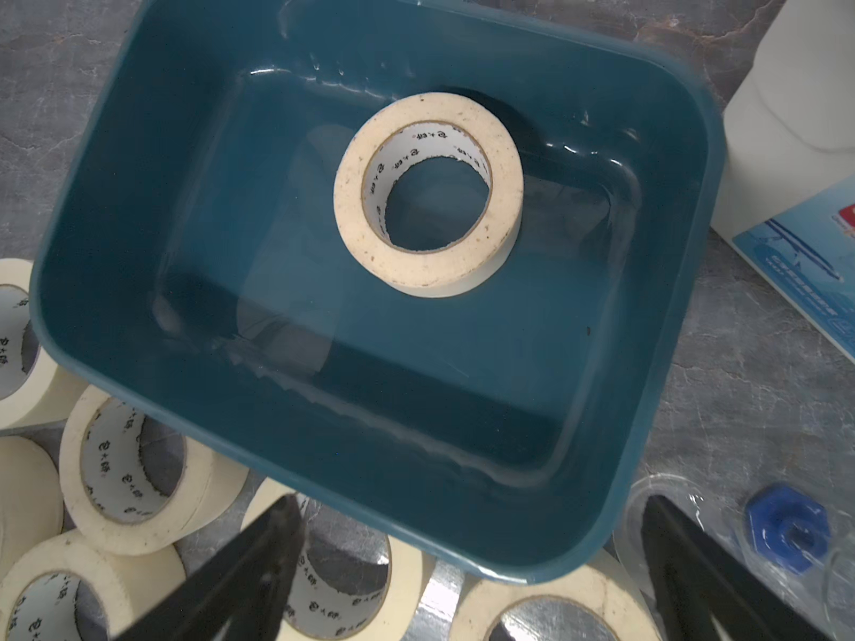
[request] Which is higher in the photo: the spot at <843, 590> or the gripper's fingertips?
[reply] the gripper's fingertips
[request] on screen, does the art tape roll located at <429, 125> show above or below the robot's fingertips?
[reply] above
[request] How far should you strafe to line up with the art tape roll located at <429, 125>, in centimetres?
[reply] 2.6 to the left
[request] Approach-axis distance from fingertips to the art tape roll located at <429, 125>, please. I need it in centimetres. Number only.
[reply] 18.6
